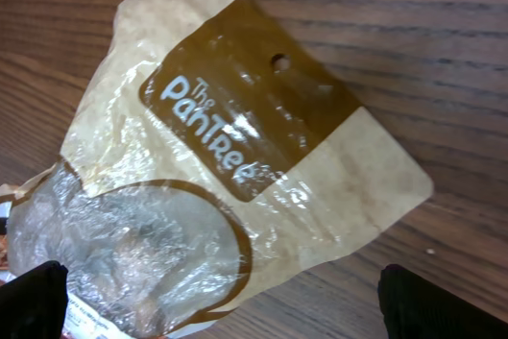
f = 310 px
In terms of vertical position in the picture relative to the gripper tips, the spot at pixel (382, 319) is further down.
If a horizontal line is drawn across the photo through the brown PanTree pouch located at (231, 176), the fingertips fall below it.
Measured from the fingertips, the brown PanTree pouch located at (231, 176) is 51mm away.
